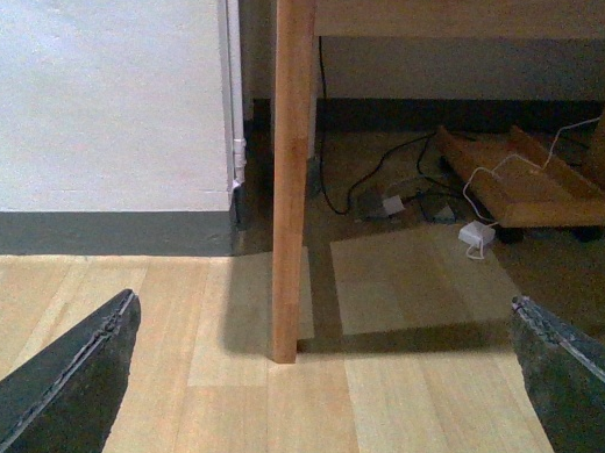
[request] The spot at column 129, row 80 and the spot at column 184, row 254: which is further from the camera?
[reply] The spot at column 184, row 254.
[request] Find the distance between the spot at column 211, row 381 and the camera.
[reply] 72.3 cm.
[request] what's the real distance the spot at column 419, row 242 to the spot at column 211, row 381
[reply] 57.6 cm.
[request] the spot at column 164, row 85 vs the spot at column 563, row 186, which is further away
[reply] The spot at column 563, row 186.
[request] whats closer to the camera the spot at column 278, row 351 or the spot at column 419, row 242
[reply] The spot at column 278, row 351.
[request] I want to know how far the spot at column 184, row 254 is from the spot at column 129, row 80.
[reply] 36.0 cm.
